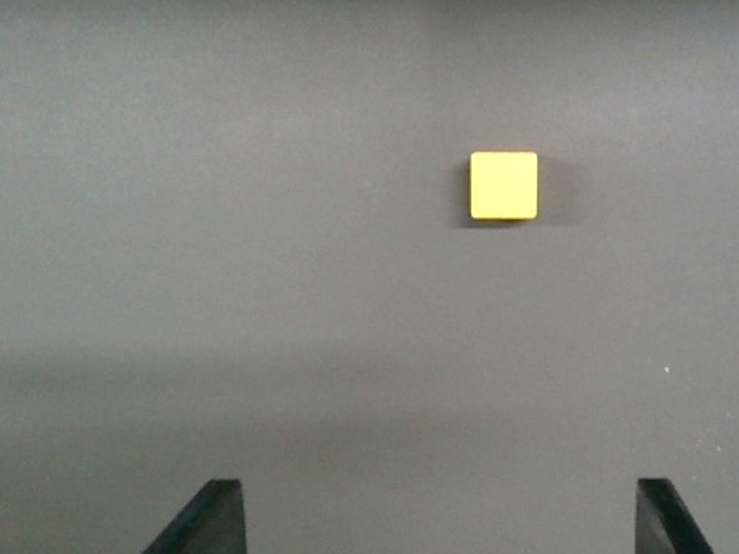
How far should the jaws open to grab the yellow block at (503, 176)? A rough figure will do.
Approximately 5 centimeters.
